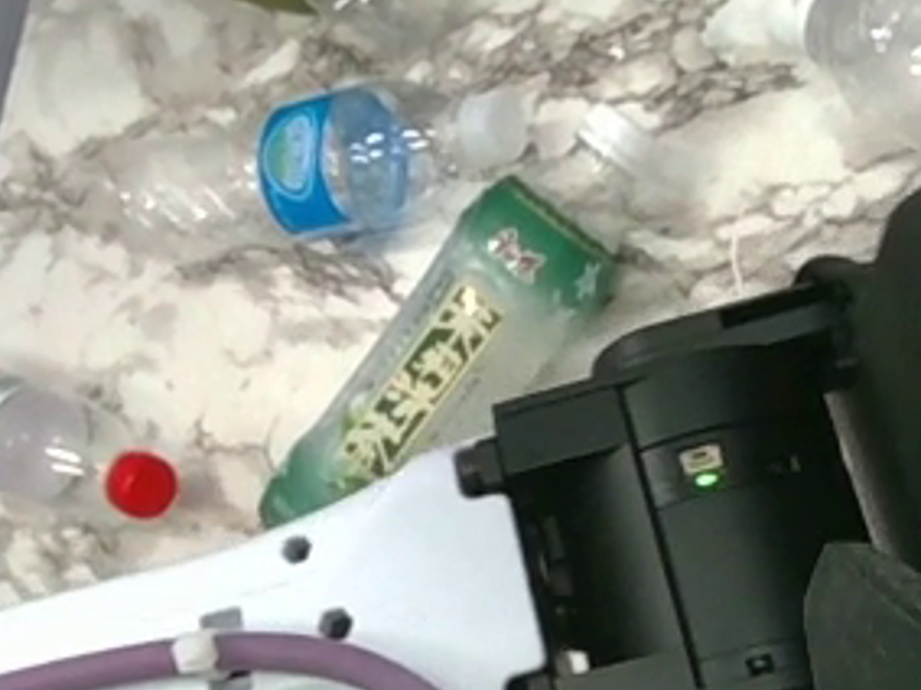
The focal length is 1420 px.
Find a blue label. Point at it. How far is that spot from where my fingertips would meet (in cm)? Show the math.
Where the fingertips would meet: pixel (384, 571), depth ≈ 14.9 cm
Blue label: pixel (291, 141), depth ≈ 63.1 cm
Forward = object depth − fingertip depth = 63.1 − 14.9 = 48.2 cm
Right of the fingertips ≈ -6.4 cm
Down from the fingertips ≈ -13.2 cm
Total distance = √(forward² + right² + down²) = √(48.2² + (-6.4)² + (-13.2)²) = 50.4 cm
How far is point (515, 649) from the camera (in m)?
0.250
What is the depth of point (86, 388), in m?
0.778
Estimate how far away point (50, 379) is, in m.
0.800
